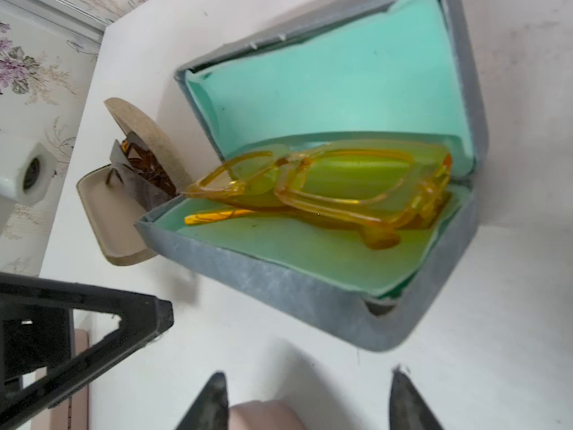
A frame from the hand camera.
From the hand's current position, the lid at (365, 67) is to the right.
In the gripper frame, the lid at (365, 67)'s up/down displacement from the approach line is 0.06 meters up.
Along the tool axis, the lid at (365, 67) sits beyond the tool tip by 0.08 meters.
